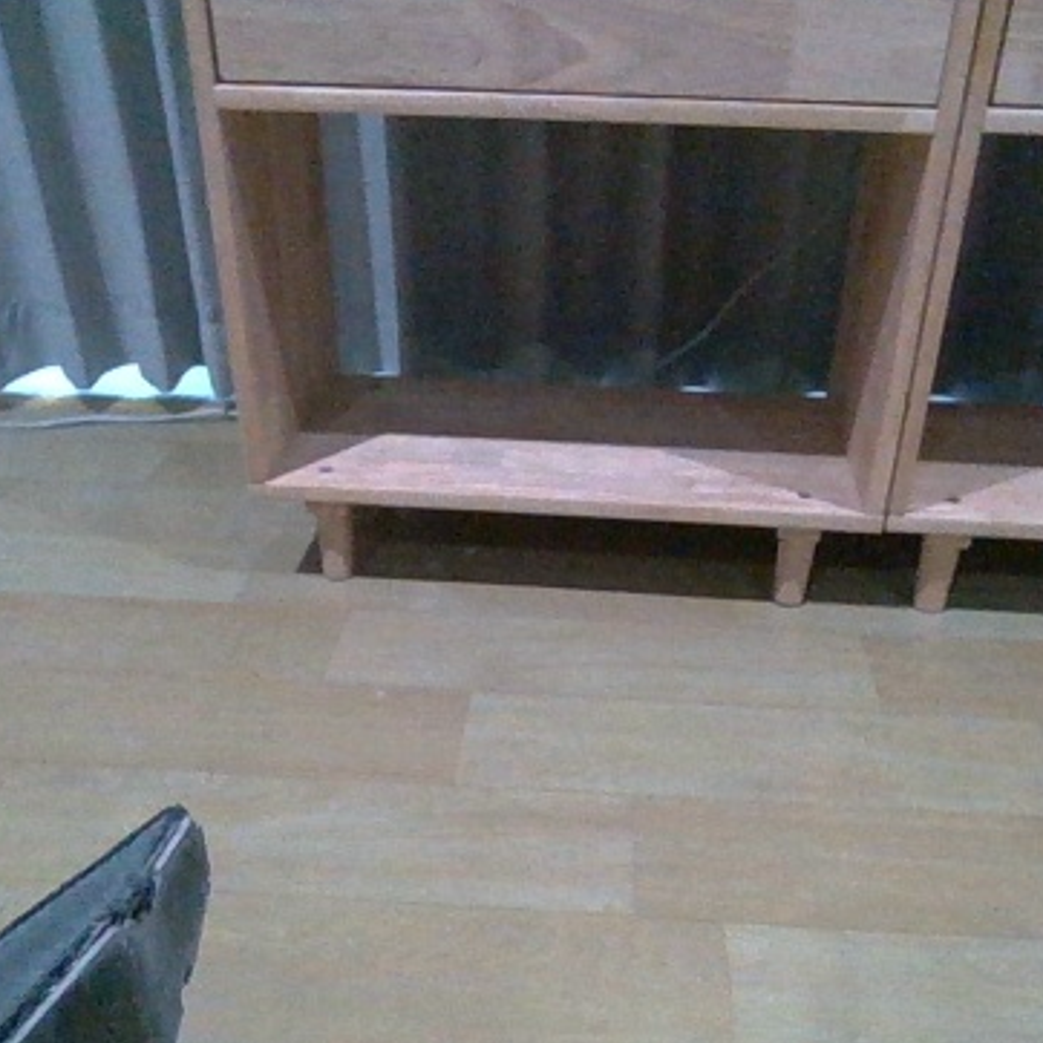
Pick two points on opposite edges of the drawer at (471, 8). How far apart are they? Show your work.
Physical span ≈ 53.7 cm
Endpoints: (211, 8), (952, 8)
Span in the image = 952 - 211 = 741 px
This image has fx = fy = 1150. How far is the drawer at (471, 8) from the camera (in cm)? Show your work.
Distance = focal length * physical span / span in the image = 1150 * 53.7 / 741 = 83.3 cm
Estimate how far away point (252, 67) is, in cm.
86.3
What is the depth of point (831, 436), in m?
1.212
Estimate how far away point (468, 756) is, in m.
0.961
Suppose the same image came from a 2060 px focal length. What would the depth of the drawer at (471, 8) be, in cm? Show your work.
Distance = focal length * physical span / span in the image = 2060 * 53.7 / 741 = 149.3 cm
